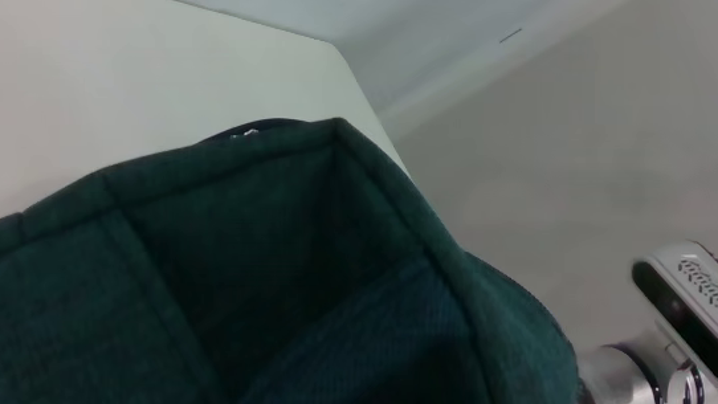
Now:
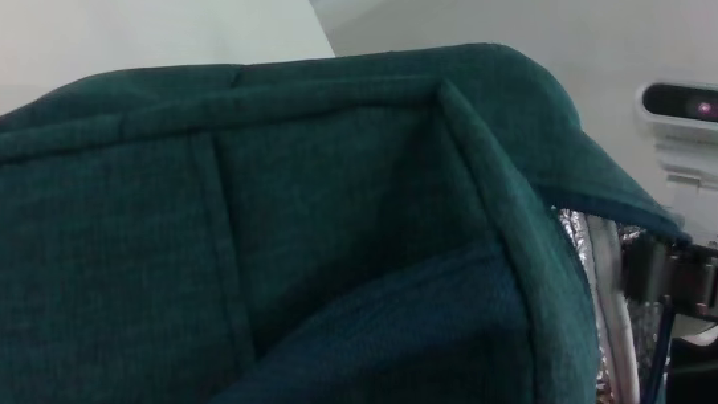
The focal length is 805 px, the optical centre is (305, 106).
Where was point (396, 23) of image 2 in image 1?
[458, 126]
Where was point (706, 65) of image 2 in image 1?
out of view
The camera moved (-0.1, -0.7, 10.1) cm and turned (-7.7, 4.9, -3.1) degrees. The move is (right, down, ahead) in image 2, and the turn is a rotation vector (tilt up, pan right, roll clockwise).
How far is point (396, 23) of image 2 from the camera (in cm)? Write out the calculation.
In image 1: (458, 126)
Lens distortion: small
Without the rotation = (458, 126) rotated by (7.7, -4.9, 3.1) degrees = (390, 24)
Shift in x = 390 − 396 = -6 px, too small to triangulate
Depth ≈ 133.6 cm
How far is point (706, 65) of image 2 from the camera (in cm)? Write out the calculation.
In image 1: out of view, so can't triangulate
Depth ≈ 129.5 cm
